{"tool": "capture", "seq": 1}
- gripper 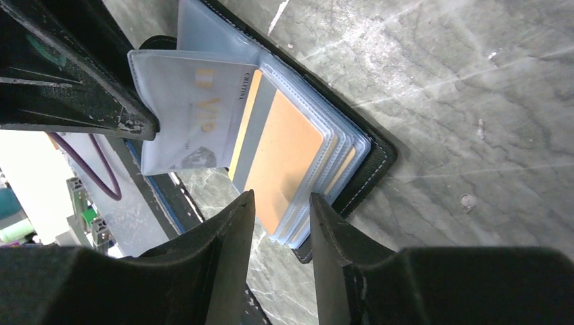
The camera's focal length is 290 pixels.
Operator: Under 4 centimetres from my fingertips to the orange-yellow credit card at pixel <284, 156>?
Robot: yes
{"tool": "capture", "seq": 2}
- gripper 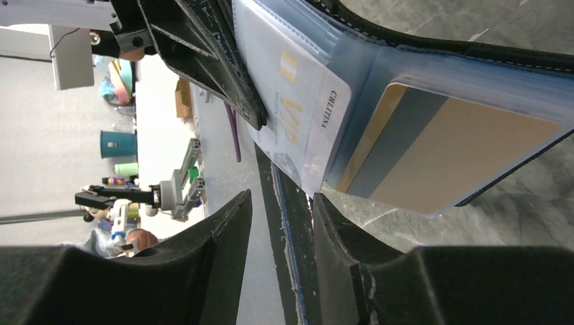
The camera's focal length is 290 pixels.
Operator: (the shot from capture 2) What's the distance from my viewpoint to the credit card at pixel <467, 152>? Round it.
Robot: 10 centimetres
